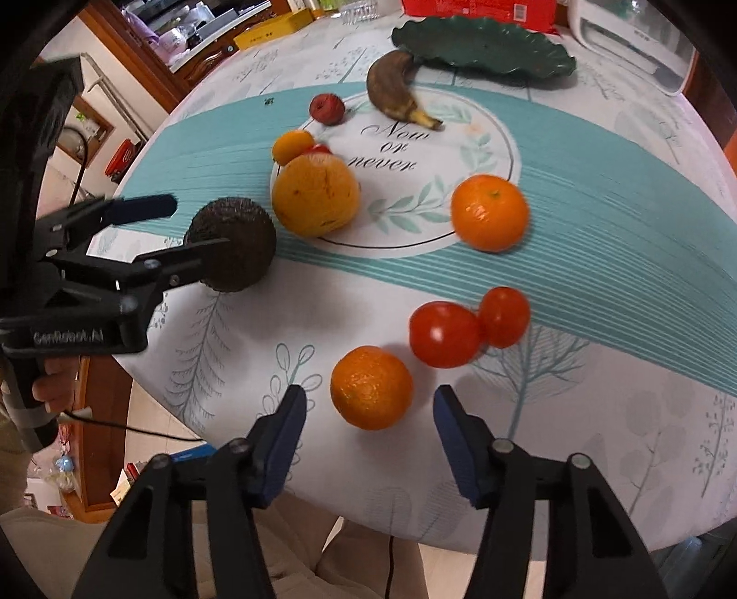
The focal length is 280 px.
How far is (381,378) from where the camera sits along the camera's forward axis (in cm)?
12.0

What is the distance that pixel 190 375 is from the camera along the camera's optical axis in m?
0.18

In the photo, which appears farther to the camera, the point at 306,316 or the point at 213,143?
the point at 213,143

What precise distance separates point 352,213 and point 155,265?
4.33 inches

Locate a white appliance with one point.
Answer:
(635, 34)

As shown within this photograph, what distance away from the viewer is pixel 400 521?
0.13m

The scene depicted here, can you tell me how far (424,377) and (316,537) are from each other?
0.33 meters

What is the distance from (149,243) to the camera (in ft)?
0.79

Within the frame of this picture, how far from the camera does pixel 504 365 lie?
0.14 metres

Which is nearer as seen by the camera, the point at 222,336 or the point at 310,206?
the point at 310,206

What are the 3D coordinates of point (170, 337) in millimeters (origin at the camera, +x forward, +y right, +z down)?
(195, -170, 18)

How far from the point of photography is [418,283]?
16.1 centimetres

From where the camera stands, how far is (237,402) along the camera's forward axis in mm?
167

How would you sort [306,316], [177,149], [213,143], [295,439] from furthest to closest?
[177,149], [213,143], [306,316], [295,439]

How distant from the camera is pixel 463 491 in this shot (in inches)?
2.82

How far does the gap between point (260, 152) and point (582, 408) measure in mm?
334

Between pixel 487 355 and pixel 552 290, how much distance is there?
5.8cm

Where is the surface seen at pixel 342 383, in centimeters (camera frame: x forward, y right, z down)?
(12.5, -1.2, 3.0)
